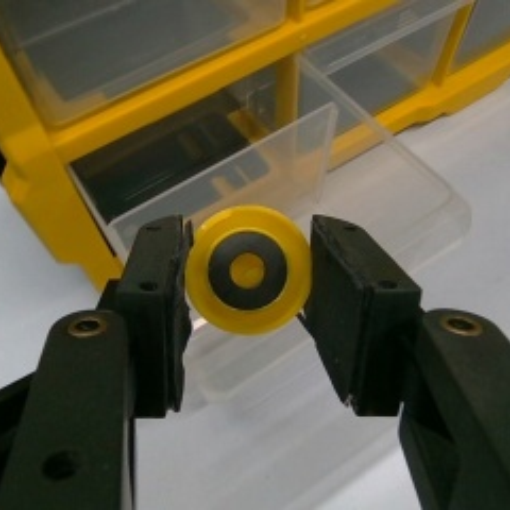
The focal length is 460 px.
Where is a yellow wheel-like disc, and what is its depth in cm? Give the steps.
Position in the image: (249, 256)
Endpoints: (247, 207), (247, 332)
Size in pixels = 332 - 207 = 125 px
Real size ≈ 2.5 cm
Depth = focal length · real size / size in pixels = 460 · 2.5 / 125 = 9.2 cm
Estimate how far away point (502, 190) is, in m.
0.289
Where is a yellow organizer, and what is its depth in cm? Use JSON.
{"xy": [75, 71], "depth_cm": 16.8}
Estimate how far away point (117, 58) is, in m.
0.173
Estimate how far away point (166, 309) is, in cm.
7.8
